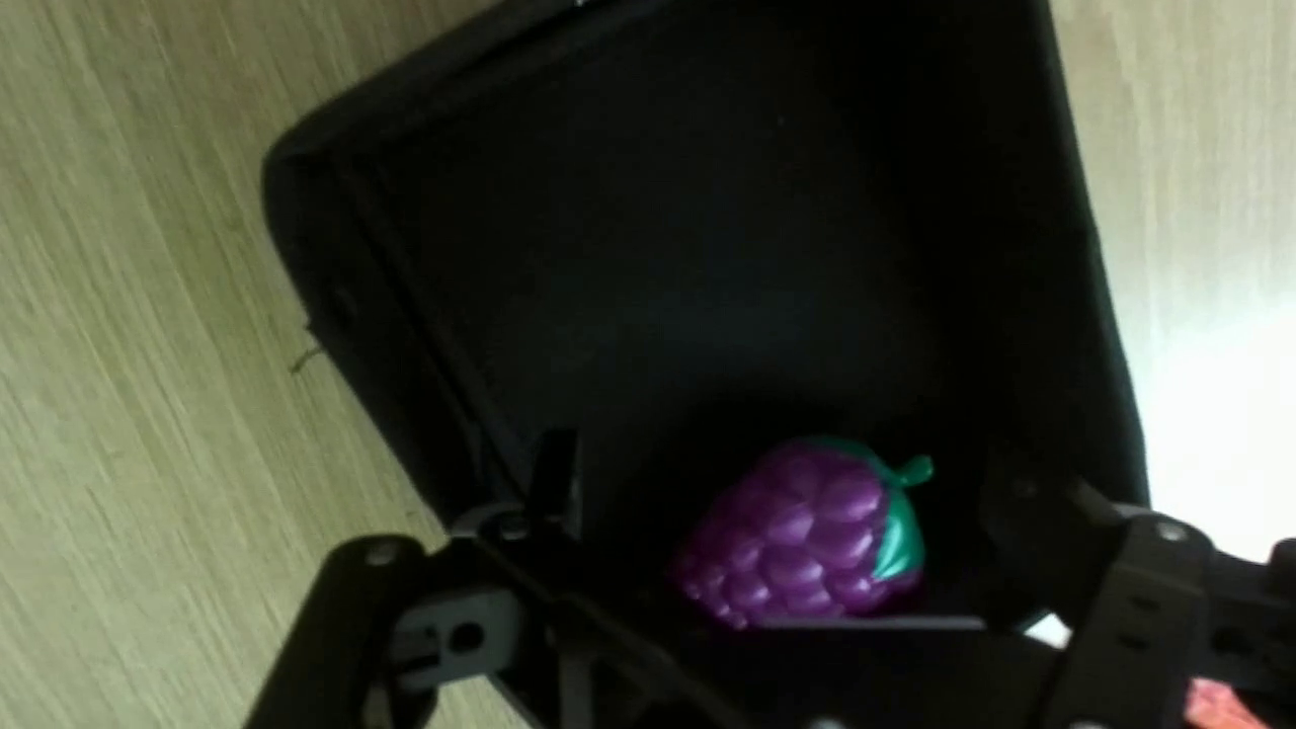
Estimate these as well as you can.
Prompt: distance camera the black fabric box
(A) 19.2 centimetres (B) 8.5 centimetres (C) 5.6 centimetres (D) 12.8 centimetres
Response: (A)

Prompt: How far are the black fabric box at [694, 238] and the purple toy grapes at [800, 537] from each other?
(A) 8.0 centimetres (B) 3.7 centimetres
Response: (A)

